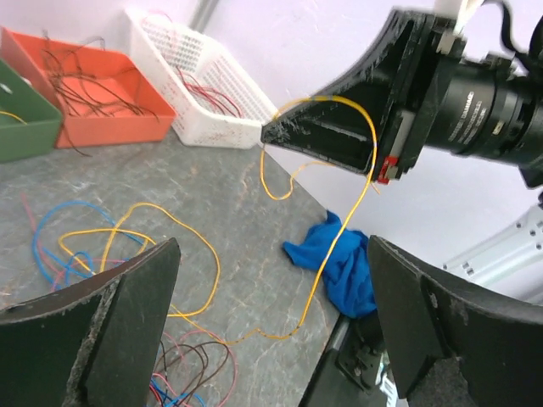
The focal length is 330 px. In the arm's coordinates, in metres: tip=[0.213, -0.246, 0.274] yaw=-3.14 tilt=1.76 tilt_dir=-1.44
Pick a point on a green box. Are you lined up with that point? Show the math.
Green box: at (32, 139)
Where the gripper would land if it went straight down: below the picture
Gap right in the picture: about -0.210 m
Gap up in the picture: about 0.262 m
Picture right, in the arm's axes = (cos(yaw), sin(yaw)) = (cos(-3.14), sin(-3.14)) = (-1.000, -0.002)
Picture up, in the arm's axes = (-sin(yaw), cos(yaw)) = (0.002, -1.000)
Move = gap right * picture right + gap up * picture up = -0.210 * (-1.000, -0.002) + 0.262 * (0.002, -1.000) = (0.211, -0.262) m
New position = tip + move = (0.213, -0.246) + (0.211, -0.262) = (0.424, -0.508) m
Length of the move = sqrt(0.211^2 + (-0.262)^2) = 0.336 m
Lined up (within 0.02 m)? 0.336 >= 0.02, so no
